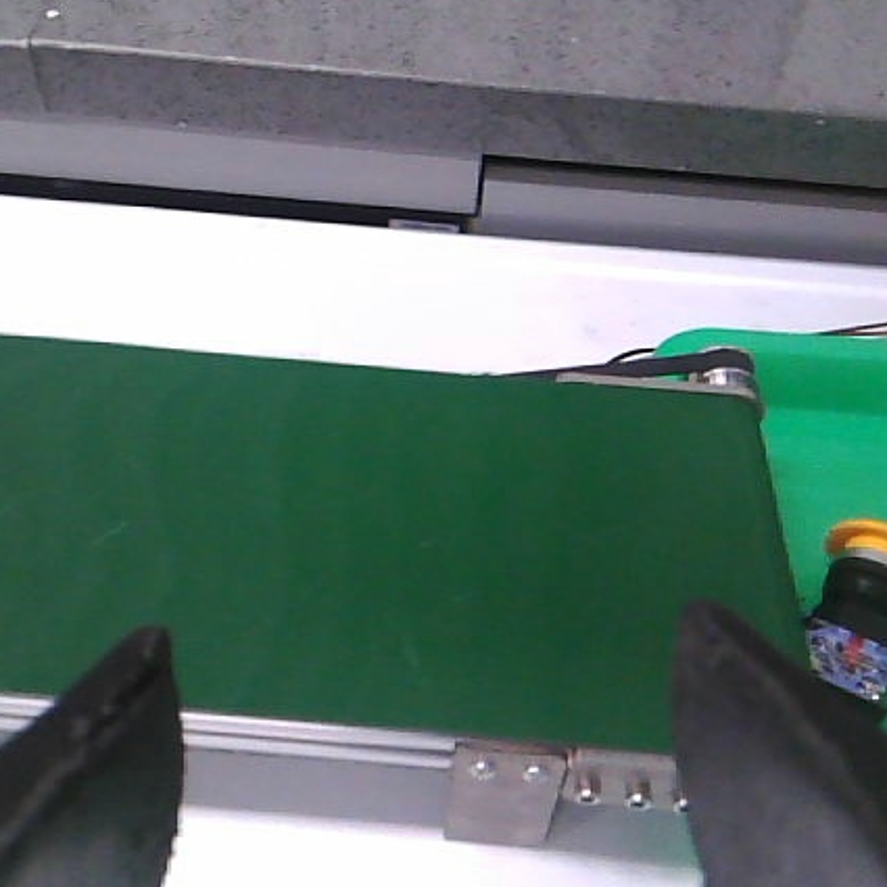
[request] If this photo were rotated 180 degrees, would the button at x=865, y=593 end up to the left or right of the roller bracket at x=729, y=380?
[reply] left
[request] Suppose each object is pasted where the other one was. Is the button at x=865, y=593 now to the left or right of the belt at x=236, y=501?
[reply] left
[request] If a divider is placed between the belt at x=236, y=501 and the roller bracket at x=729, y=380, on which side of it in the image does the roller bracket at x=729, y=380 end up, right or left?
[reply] right
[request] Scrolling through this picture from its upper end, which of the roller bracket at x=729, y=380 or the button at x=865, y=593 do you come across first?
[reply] the roller bracket
